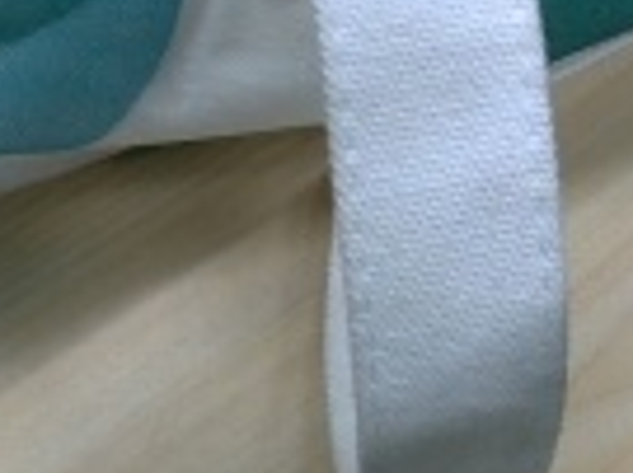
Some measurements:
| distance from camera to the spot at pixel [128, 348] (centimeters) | 16.9 |
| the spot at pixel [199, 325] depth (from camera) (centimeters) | 17.2 |
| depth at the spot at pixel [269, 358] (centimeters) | 17.1 |
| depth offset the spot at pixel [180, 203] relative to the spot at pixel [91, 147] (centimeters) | 2.4 |
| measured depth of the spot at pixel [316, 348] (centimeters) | 17.2 |
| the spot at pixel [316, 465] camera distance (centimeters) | 16.3 |
